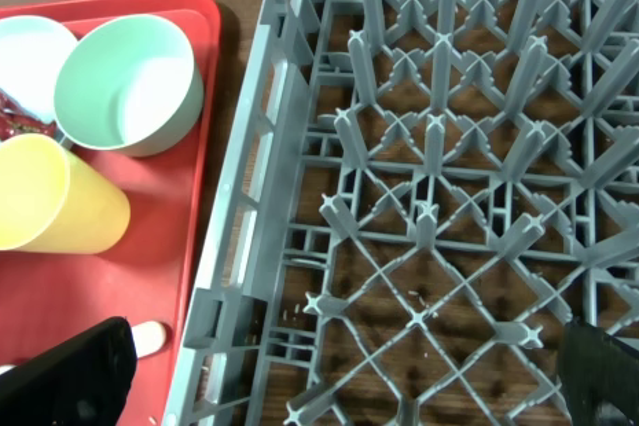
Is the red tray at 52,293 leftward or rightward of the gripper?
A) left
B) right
A
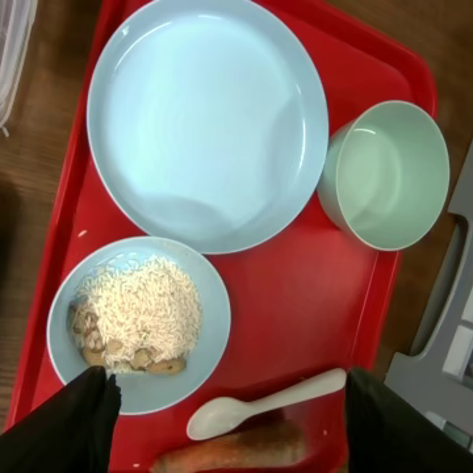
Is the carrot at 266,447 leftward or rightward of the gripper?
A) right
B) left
A
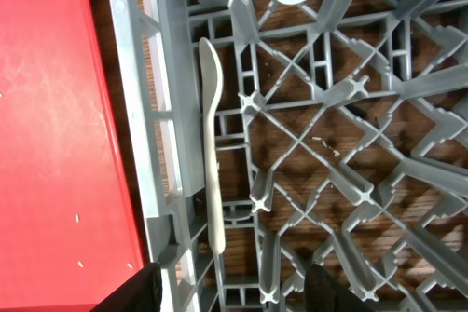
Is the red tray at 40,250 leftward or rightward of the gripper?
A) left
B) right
A
